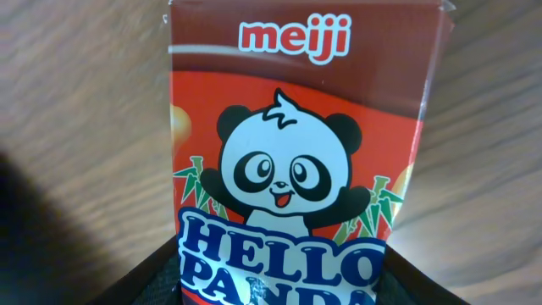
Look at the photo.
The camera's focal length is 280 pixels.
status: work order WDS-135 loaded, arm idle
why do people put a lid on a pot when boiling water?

The lid traps heat so the water boils faster.

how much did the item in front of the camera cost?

I can't tell what it cost from the photo.

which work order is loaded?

Work order WDS-135 is loaded.

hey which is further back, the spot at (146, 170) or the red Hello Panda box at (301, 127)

the spot at (146, 170)

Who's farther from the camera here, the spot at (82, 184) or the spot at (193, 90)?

the spot at (82, 184)

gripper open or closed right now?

It's open, with the dark jaws apart on either side of the package.

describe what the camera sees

A red and brown Meiji Hello Panda package with a cartoon panda on it sits in front of a blurry wood-grain surface, with dark gripper jaws at the bottom.

